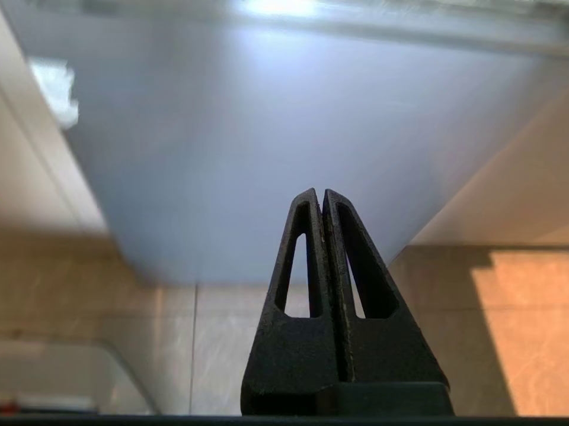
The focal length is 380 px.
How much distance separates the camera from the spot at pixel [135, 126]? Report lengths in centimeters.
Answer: ~44.9 centimeters.
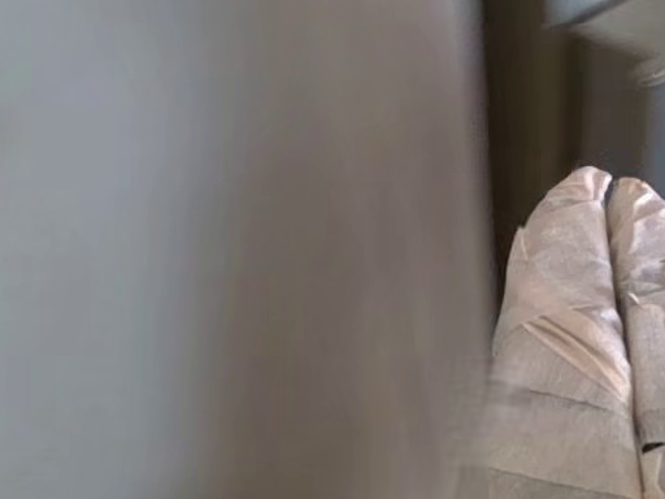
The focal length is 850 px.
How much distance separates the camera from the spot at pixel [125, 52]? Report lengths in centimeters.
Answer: ~28.2 centimeters.
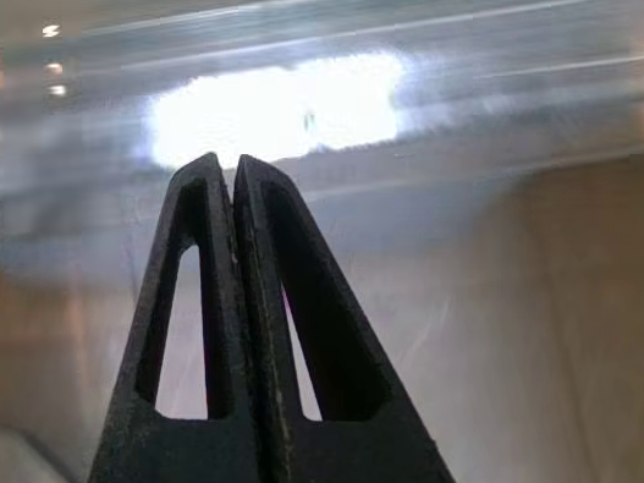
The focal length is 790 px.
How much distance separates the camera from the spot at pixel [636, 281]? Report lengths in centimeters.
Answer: ~122.1 centimeters.
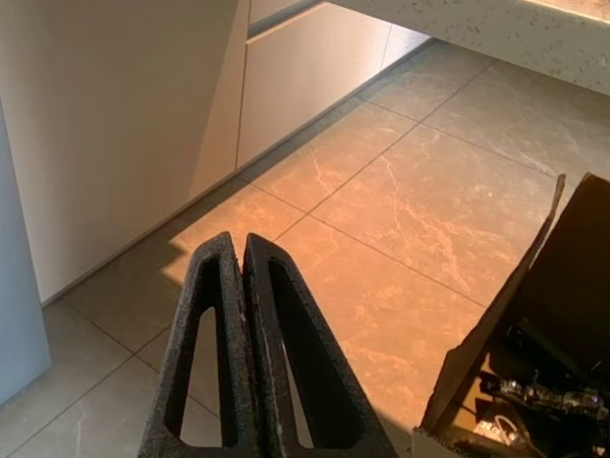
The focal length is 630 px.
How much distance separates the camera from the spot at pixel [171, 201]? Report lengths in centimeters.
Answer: ~131.5 centimeters.
